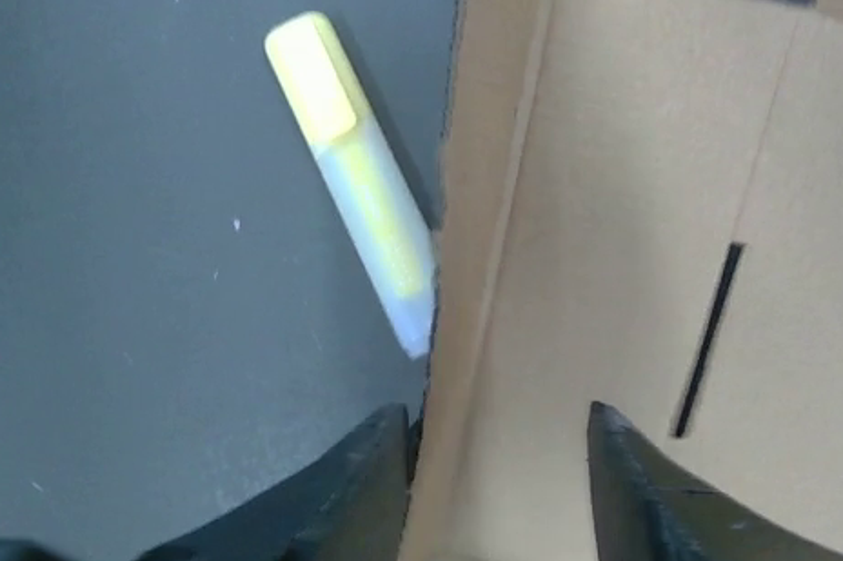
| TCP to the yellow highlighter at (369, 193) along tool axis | 10 centimeters |
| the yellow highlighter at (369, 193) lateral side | left |
